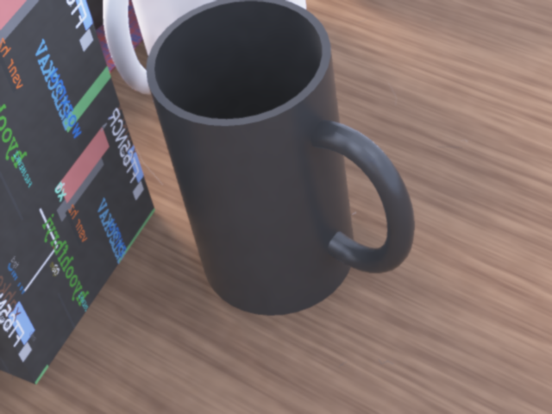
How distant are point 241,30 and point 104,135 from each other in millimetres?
71

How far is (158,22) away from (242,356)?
0.526 ft

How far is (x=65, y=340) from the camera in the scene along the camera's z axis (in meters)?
0.463

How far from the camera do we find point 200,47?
421mm

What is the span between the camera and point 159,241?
49.1cm

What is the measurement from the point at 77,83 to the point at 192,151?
6.0 cm

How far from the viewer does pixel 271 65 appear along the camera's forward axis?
43.5 centimetres

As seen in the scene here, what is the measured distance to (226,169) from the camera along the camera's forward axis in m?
0.390

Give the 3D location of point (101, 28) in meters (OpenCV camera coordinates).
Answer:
(-0.091, -0.093, 0.584)

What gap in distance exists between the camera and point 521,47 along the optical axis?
539mm

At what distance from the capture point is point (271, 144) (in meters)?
0.382

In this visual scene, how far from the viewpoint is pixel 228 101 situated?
448mm

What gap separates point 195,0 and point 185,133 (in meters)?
0.124

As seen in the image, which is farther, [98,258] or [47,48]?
[98,258]

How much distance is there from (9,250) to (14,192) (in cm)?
2.2

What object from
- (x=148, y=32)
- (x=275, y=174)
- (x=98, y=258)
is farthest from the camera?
(x=148, y=32)

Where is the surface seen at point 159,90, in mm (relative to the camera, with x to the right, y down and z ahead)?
(-40, -40, 387)

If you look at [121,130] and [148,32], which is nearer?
[121,130]

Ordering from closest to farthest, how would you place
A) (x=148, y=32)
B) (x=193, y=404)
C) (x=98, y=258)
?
(x=193, y=404) → (x=98, y=258) → (x=148, y=32)

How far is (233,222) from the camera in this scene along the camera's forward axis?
1.358ft

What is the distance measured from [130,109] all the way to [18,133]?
154 millimetres

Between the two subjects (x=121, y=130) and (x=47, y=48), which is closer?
(x=47, y=48)

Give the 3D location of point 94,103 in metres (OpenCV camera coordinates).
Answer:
(-0.070, -0.040, 0.433)
